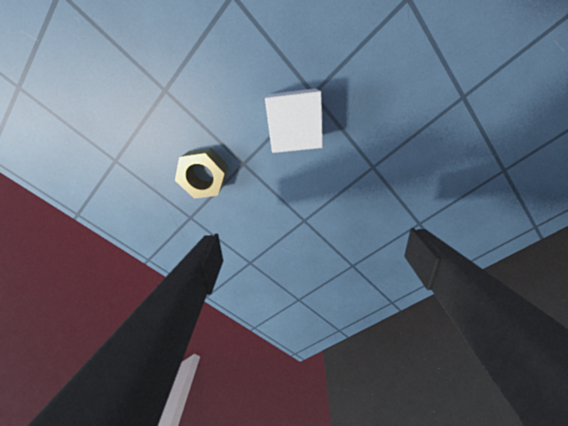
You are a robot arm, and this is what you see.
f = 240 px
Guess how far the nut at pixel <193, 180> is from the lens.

151 millimetres.

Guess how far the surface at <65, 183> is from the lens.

161 millimetres.

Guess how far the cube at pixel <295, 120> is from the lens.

115 millimetres.

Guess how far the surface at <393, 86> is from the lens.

129 millimetres.

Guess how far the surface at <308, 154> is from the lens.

148 millimetres.

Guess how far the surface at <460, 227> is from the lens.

171 millimetres.

